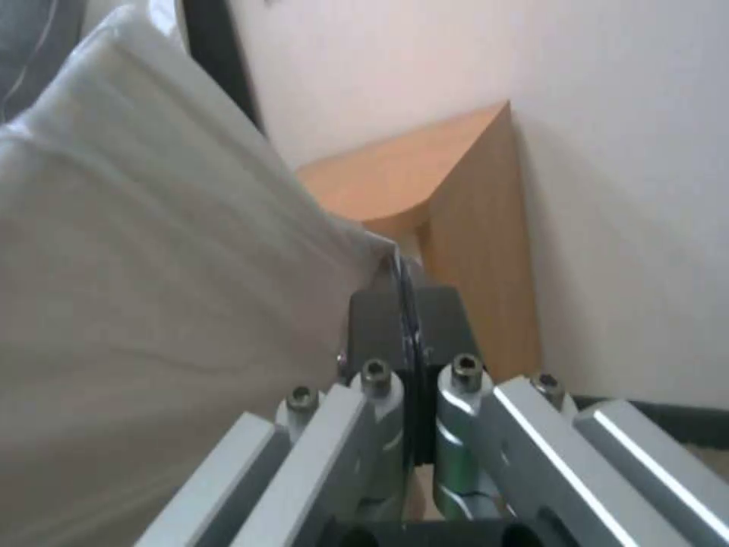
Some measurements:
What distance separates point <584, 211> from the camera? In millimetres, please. roughly 525 mm
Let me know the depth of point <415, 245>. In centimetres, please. roughly 29.3 cm
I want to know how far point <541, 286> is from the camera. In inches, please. roughly 23.5 in
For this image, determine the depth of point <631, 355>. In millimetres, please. roughly 565 mm
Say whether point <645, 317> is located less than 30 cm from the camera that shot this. no
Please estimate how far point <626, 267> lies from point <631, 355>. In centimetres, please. roughly 11.6 cm
